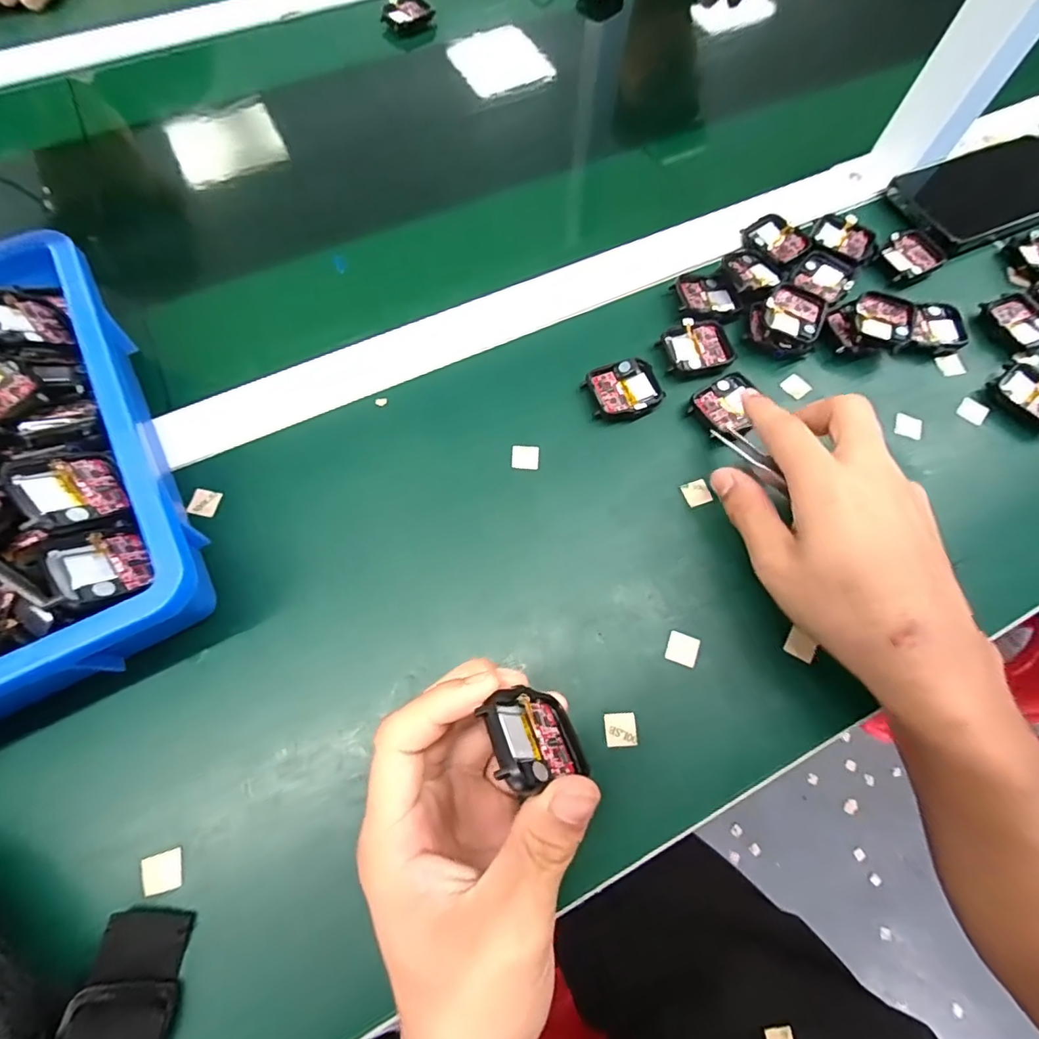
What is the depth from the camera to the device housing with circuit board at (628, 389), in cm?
32.5
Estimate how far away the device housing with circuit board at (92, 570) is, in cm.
22.8
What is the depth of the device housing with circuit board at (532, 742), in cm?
19.4
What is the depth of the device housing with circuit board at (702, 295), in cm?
35.4
